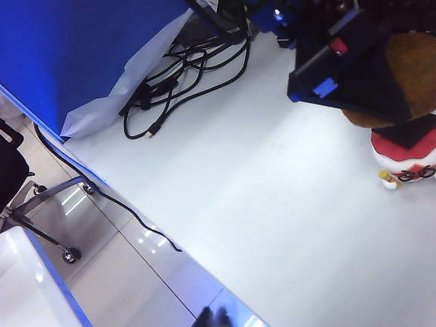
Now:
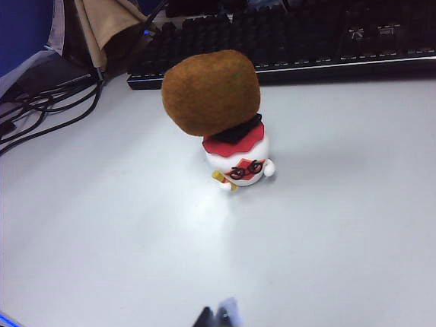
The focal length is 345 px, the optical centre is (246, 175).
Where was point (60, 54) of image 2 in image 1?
[213, 8]
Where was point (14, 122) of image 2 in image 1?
[176, 78]
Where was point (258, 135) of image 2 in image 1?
[435, 140]
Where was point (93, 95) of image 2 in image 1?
[244, 52]
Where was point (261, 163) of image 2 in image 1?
[434, 169]
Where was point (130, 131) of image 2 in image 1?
[283, 100]
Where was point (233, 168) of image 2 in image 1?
[403, 171]
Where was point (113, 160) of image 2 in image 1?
[270, 131]
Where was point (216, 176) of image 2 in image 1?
[383, 176]
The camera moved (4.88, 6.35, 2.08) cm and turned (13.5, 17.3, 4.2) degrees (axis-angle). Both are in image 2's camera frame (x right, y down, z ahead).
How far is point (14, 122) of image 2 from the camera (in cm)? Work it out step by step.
Same point in image 1: (176, 78)
Lens distortion: small
With the camera's turn undone = (176, 78) rotated by (-13.5, -17.3, -4.2) degrees = (57, 166)
Parallax in y = 166 - 122 = 44 px
Pixels from centre = 166 - 175 = -9 px
Depth = (focal length × move down - pixels from centre × move ahead) / parallax = (345 × 6.35 - (-9) × 2.08) / 44 = (2190.75 - (-18.72)) / 44 = 2209.47 / 44 = 50.2 cm
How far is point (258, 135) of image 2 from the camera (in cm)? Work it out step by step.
Same point in image 1: (435, 140)
Lens distortion: small
With the camera's turn undone = (435, 140) rotated by (-13.5, -17.3, -4.2) degrees = (316, 213)
Parallax in y = 213 - 135 = 78 px
Pixels from centre = 213 - 175 = 38 px
Depth = (focal length × move down - pixels from centre × move ahead) / parallax = (345 × 6.35 - 38 × 2.08) / 78 = (2190.75 - 79.04) / 78 = 2111.71 / 78 = 27.1 cm
